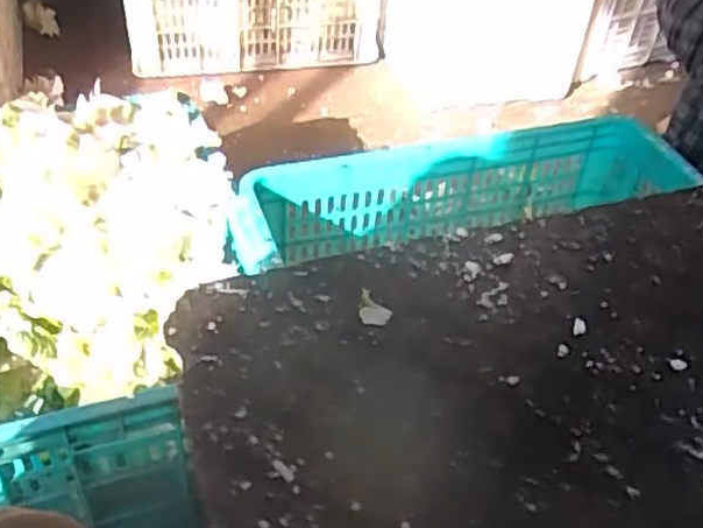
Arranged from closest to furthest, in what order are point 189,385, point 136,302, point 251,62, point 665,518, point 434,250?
point 665,518
point 189,385
point 434,250
point 136,302
point 251,62

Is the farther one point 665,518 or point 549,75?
point 549,75

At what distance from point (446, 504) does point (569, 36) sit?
1.311m

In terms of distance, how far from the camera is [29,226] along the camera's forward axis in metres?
0.771

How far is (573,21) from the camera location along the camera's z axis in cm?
159.2

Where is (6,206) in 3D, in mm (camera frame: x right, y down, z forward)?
(-359, -58, 786)

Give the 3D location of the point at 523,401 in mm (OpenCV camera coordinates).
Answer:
(122, 102, 579)

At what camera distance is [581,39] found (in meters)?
1.623

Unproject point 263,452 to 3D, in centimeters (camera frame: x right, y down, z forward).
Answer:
(-6.3, 13.2, 53.5)

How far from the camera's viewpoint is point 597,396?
0.592 m

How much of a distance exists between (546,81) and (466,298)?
3.834ft

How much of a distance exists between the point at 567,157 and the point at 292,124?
2.130ft

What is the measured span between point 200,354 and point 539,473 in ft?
0.871

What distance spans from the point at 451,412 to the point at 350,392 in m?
0.074

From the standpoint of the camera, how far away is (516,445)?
546 mm

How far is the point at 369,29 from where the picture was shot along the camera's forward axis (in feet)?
5.592

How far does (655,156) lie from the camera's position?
1.057 meters

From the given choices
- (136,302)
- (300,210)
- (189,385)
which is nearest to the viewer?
(189,385)

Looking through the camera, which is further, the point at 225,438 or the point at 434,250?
the point at 434,250

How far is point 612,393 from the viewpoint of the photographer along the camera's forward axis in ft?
1.947

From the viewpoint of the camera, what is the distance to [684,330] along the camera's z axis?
649 mm

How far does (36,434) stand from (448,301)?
366 millimetres

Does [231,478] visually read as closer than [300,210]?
Yes
